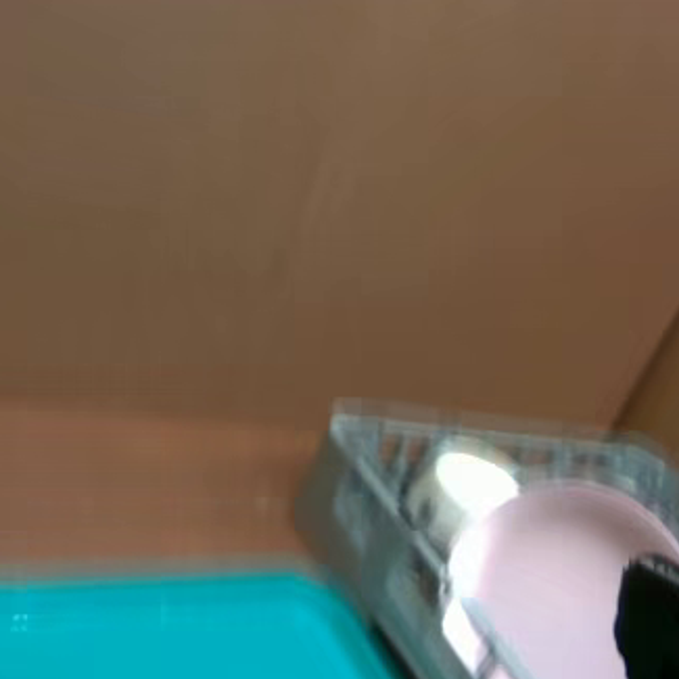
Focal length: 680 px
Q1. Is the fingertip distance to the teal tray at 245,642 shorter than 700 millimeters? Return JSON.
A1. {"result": true}

